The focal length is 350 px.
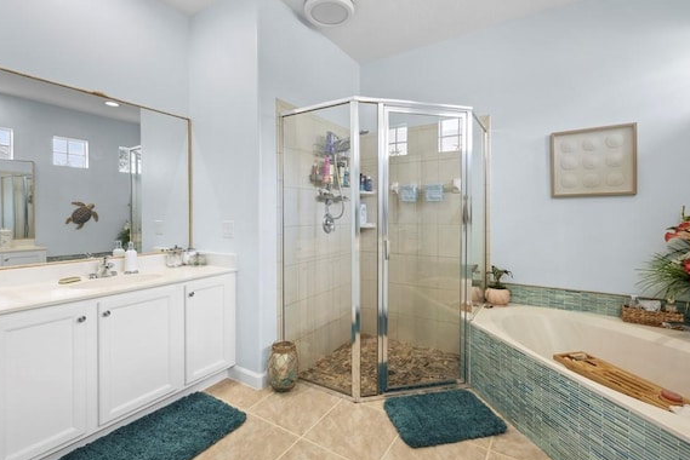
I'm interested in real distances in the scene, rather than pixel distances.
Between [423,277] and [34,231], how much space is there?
95.7 inches

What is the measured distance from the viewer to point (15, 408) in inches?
60.4

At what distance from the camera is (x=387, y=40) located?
2968 millimetres

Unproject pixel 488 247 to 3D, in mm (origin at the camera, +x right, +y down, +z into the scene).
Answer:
(1166, 140, 2799)

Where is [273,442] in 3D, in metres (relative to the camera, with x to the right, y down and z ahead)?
(-0.38, 1.12, 1.87)

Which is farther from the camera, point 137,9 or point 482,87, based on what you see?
point 482,87

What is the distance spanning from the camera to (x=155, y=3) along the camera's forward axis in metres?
2.45

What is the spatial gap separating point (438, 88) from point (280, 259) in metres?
2.00

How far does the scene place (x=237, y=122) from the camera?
240cm

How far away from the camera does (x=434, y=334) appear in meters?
2.53

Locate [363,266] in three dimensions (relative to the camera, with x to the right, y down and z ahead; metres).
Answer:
(0.12, 0.24, 2.26)

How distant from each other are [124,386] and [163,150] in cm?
157

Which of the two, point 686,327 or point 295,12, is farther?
point 295,12

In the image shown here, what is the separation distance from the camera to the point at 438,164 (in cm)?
242

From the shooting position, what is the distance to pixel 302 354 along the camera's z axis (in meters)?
2.53

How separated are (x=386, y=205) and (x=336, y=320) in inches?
35.7

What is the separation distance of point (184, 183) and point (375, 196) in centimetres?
148

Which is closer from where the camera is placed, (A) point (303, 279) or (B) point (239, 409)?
(B) point (239, 409)

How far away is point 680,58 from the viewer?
214cm

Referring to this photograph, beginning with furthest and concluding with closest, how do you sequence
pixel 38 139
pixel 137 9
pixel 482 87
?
pixel 482 87, pixel 137 9, pixel 38 139

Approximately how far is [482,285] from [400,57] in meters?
2.17

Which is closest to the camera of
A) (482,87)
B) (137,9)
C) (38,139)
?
(38,139)

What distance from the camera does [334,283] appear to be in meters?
2.49
